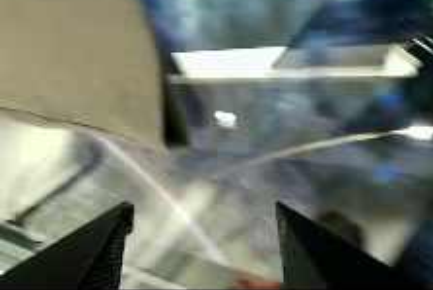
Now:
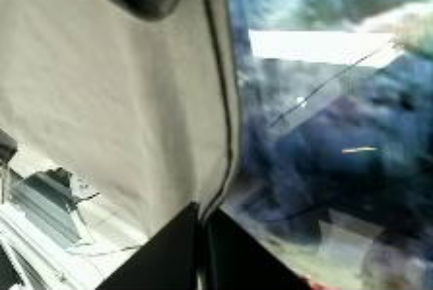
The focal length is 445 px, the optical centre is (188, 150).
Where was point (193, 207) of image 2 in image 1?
on the gripper
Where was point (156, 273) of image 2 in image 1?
on the gripper
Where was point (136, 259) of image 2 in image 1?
on the gripper
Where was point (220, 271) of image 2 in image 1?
on the gripper
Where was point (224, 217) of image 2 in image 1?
on the gripper
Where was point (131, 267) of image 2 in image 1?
on the gripper
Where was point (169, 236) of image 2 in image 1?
on the gripper
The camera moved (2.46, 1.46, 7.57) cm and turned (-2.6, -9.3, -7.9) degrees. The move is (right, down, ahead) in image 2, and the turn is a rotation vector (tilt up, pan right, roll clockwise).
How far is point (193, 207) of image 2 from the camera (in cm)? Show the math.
Same point in image 1: it moves with the camera, so can't triangulate
Depth by eye ≈ 16.0 cm
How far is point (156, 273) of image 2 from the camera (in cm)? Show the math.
Same point in image 1: it moves with the camera, so can't triangulate
Depth by eye ≈ 10.9 cm
